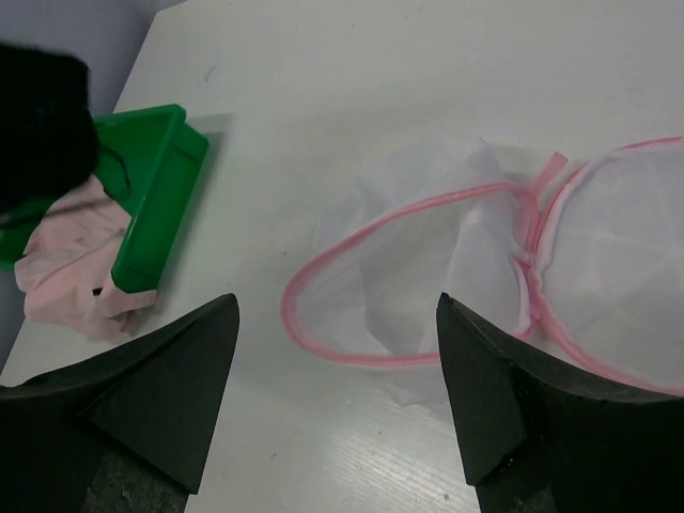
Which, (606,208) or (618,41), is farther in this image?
(618,41)

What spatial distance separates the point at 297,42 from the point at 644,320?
18.40 inches

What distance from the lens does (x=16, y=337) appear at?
68.1 cm

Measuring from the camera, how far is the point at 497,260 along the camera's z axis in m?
0.263

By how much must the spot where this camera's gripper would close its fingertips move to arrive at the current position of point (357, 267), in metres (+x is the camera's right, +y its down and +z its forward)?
(0.011, -0.008, 0.176)

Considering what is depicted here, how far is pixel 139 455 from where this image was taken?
0.082m

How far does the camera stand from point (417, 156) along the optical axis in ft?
1.049

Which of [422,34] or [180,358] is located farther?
[422,34]

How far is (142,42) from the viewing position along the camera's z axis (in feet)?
2.645

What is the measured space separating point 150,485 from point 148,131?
0.581 meters

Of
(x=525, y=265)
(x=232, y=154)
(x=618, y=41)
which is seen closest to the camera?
(x=525, y=265)

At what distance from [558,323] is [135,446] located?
9.90 inches

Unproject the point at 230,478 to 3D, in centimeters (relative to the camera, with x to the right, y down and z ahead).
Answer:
(-10.4, 19.4, 36.1)

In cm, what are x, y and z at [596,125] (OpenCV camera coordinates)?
(17.5, -9.1, 29.5)

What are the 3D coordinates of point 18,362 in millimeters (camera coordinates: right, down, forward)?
(-500, 163, 626)

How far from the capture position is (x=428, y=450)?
285 mm

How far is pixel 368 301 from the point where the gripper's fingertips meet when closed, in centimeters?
19.9

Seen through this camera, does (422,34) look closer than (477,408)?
No

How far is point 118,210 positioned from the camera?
1.971 feet

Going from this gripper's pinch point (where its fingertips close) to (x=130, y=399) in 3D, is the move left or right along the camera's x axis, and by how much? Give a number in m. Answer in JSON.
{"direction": "left", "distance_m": 0.036}

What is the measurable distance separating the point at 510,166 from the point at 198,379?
11.11 inches

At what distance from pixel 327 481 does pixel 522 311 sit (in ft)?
0.628

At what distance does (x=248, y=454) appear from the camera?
359 millimetres

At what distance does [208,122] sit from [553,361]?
1.842 feet

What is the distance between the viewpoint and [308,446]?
332mm

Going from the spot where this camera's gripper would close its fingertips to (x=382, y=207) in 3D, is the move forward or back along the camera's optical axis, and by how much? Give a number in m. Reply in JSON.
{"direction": "forward", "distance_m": 0.178}

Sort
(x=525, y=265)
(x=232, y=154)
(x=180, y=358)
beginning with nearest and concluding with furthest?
(x=180, y=358), (x=525, y=265), (x=232, y=154)
